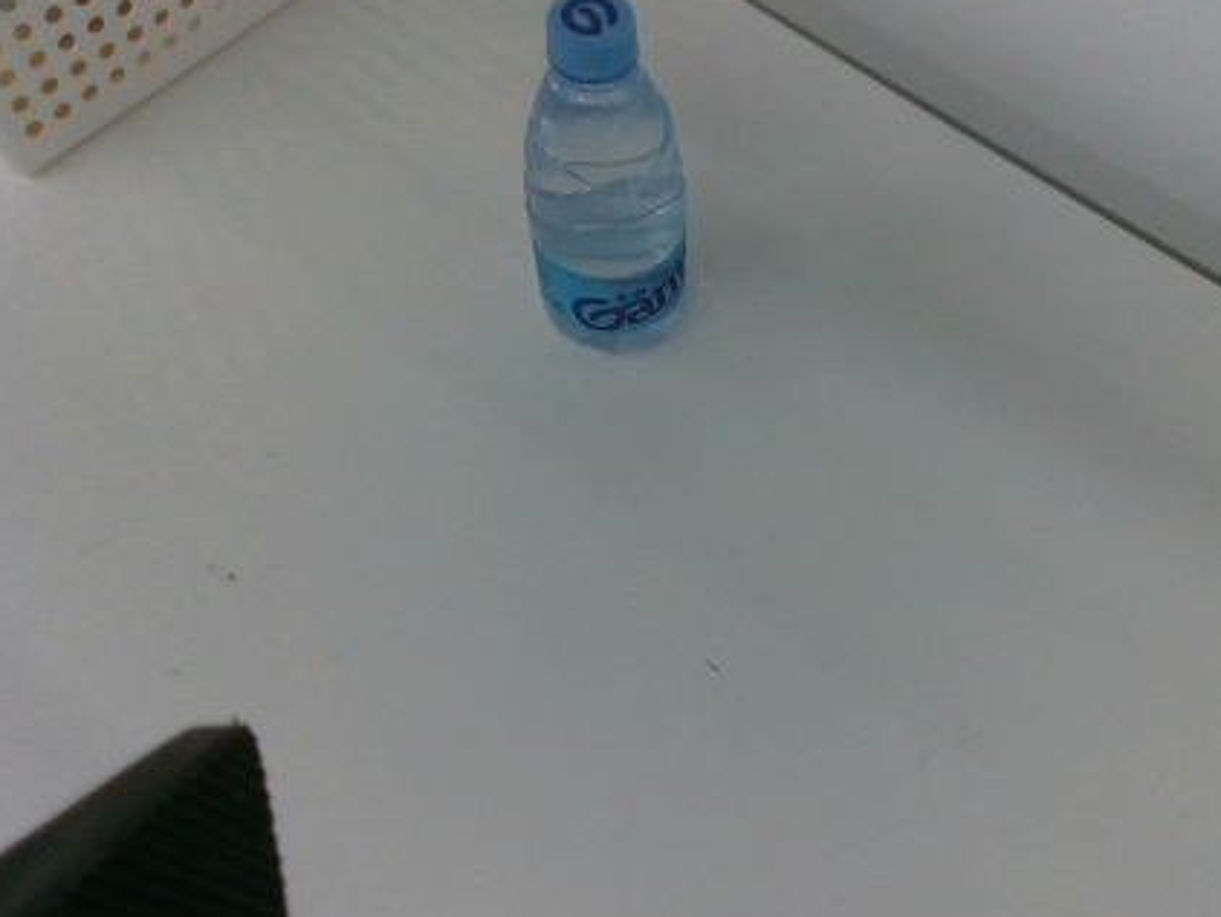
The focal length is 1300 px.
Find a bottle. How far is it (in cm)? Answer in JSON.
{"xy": [600, 177], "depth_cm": 48.2}
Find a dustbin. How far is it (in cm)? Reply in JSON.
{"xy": [79, 44], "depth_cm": 59.3}
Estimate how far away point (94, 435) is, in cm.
54.0
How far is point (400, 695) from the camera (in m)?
0.491
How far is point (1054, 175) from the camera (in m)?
0.706
